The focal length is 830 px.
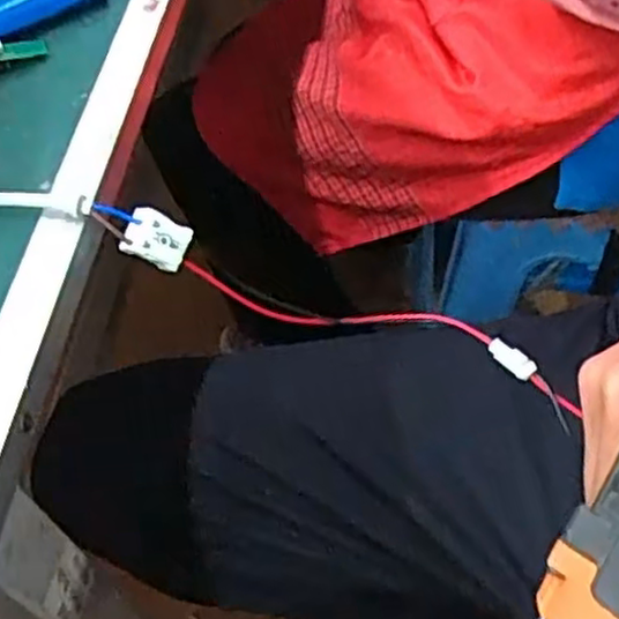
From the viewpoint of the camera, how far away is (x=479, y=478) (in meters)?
0.446

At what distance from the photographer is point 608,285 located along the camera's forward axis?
734 millimetres

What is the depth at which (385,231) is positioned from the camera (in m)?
0.716

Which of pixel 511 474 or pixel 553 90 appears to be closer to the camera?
pixel 511 474

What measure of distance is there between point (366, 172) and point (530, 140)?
14.3 centimetres

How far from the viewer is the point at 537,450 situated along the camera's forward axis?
43.9cm

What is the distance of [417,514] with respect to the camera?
0.451 m

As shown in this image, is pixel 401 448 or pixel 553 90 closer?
pixel 401 448

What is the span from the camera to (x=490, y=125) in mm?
581

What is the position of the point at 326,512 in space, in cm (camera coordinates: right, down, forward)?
(0.9, 11.2, 46.0)

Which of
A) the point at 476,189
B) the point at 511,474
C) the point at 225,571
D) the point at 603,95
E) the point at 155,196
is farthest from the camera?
the point at 155,196

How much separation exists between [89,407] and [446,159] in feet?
1.044

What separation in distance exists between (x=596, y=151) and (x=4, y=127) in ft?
1.319

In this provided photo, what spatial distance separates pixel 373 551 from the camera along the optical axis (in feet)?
1.507

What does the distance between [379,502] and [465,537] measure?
5.0 cm

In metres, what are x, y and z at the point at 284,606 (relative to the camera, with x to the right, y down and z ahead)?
(-0.016, 0.190, 0.534)

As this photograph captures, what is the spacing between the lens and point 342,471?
461 mm

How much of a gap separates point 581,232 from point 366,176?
193 mm

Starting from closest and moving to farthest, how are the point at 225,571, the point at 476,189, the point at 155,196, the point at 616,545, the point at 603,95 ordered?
1. the point at 616,545
2. the point at 225,571
3. the point at 603,95
4. the point at 476,189
5. the point at 155,196

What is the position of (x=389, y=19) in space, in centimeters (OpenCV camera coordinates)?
(6.3, -22.7, 64.2)

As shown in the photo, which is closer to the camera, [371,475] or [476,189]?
[371,475]

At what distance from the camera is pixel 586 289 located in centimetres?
74.3

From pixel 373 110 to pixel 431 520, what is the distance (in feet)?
1.060
